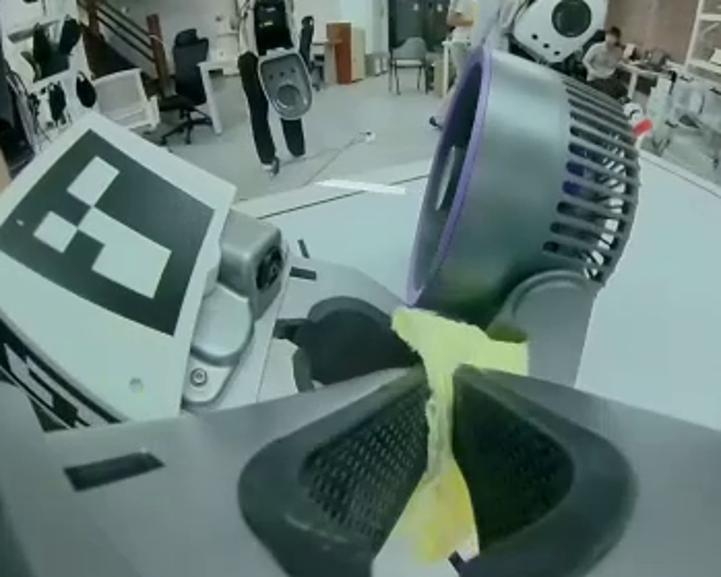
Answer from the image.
Question: Please report the distance between the lens and the spot at pixel (366, 7). Answer in a sentence.
Answer: The camera sees the spot at pixel (366, 7) at a depth of 4.186 m.

Question: Checking: how far is the spot at pixel (651, 17) from my camera right now? Answer in a sentence.
Answer: The camera is separated from the spot at pixel (651, 17) by 2.008 m.

Question: Could you estimate how far the spot at pixel (379, 92) is from the camera? Answer in a sentence.
Answer: The distance between the lens and the spot at pixel (379, 92) is 3.951 m.

Question: Tell me the distance between the camera and the spot at pixel (711, 333). Answer in a sentence.
Answer: In this image, the depth of the spot at pixel (711, 333) is roughly 0.176 m.

